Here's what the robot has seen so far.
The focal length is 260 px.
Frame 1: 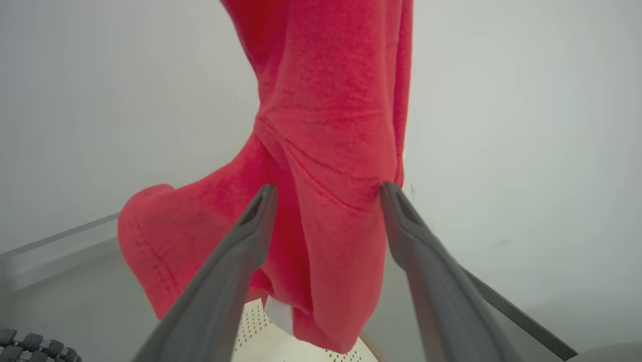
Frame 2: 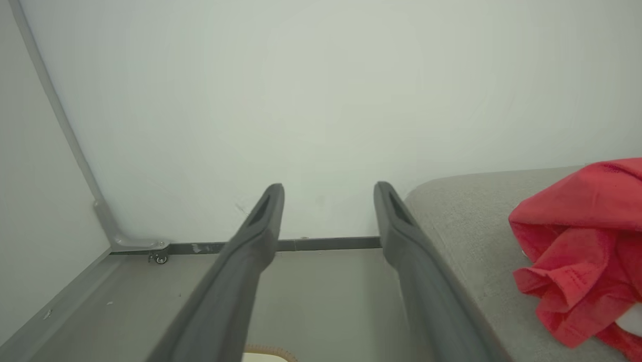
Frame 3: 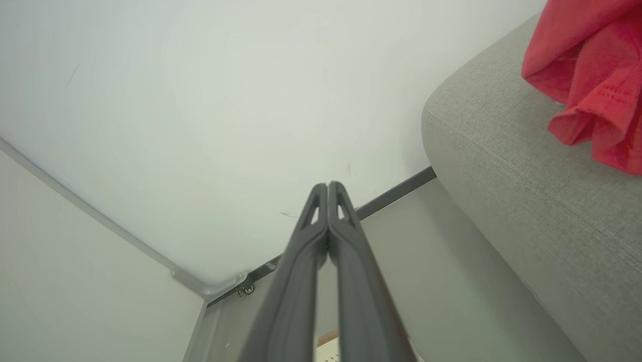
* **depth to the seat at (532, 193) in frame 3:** 27 centimetres
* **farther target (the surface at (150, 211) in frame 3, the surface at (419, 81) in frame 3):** the surface at (150, 211) in frame 3
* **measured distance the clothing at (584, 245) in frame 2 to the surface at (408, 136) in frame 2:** 56 centimetres
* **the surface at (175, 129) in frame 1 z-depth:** 64 centimetres
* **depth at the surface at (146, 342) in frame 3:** 77 centimetres
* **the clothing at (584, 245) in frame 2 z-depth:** 21 centimetres
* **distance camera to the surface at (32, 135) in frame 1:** 48 centimetres
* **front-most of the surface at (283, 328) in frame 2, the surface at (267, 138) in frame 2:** the surface at (283, 328) in frame 2
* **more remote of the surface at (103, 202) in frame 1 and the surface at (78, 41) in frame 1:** the surface at (103, 202) in frame 1
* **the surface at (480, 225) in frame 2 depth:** 39 centimetres
